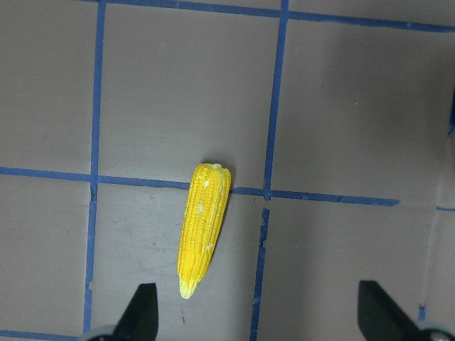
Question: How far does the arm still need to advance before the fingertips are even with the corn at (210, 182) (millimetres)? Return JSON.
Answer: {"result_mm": 252}

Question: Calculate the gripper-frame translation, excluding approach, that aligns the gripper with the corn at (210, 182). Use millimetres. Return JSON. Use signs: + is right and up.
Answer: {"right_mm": -38, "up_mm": 15}

